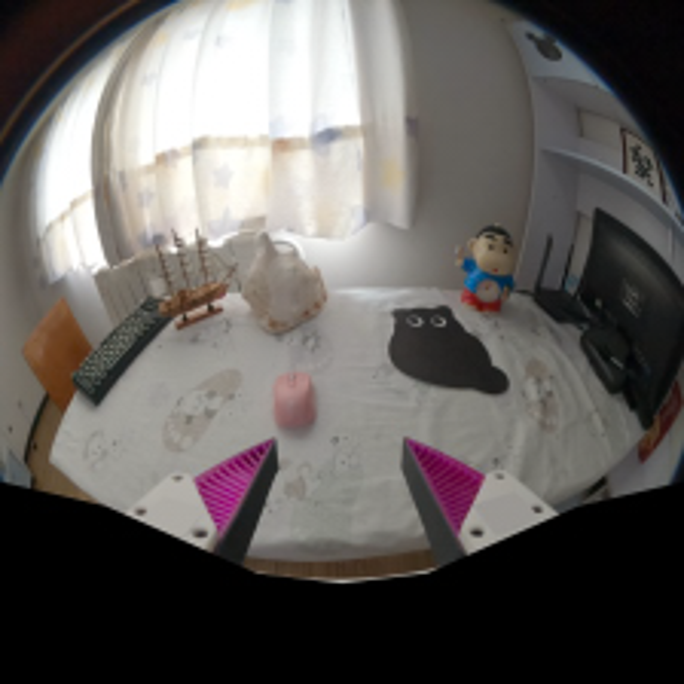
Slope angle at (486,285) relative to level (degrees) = 89
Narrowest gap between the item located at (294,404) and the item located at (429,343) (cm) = 16.3
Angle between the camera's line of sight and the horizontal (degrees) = 40
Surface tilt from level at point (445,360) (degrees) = 0
